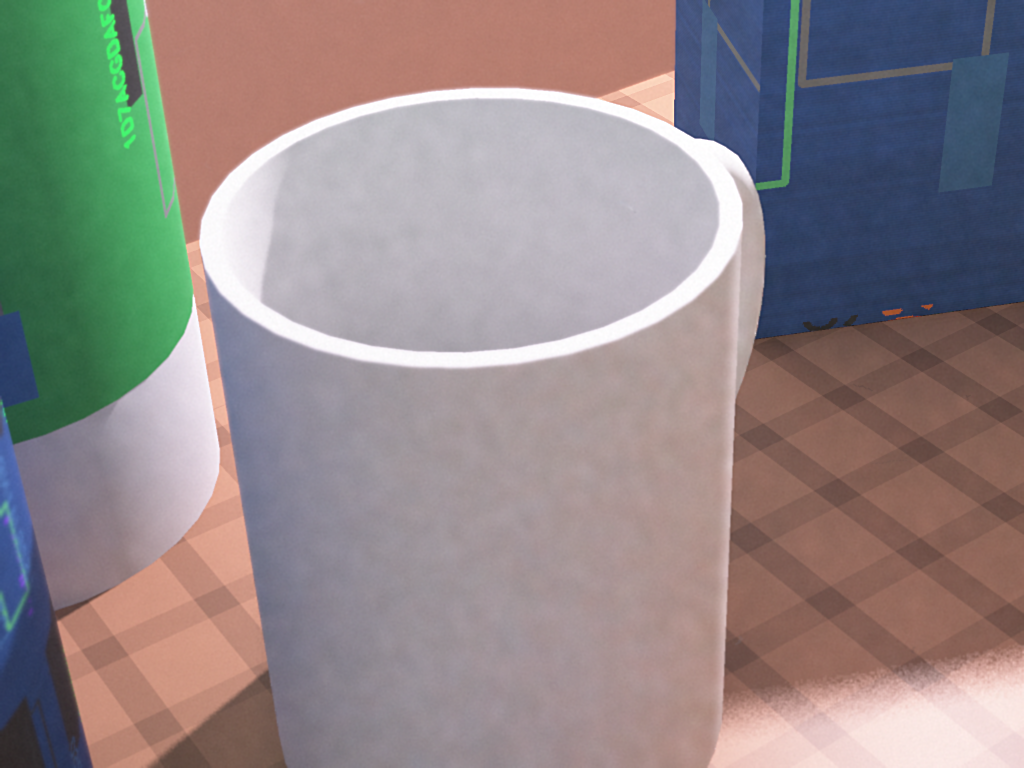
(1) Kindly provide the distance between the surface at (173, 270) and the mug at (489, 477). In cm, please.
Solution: 12.0 cm
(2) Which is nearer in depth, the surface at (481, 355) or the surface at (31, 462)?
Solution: the surface at (481, 355)
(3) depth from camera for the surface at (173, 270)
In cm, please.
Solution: 34.3 cm
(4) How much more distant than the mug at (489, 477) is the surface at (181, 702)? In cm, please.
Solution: 8.2 cm
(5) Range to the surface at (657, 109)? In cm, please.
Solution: 50.5 cm
